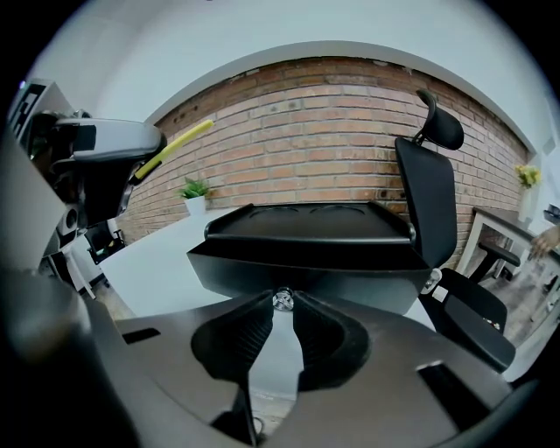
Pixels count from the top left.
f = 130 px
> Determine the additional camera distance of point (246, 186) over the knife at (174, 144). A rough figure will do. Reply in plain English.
Around 56 cm deeper.
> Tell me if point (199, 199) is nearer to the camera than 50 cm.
no
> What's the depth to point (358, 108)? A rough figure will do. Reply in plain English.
The depth is 42 cm.
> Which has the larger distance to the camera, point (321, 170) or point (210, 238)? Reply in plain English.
Looks like point (321, 170).
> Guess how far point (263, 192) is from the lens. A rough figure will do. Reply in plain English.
Point (263, 192) sits about 64 cm away.
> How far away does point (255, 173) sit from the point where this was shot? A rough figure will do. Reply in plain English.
Around 62 cm.
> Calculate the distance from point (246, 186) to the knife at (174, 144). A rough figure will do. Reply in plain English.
It's about 58 cm.
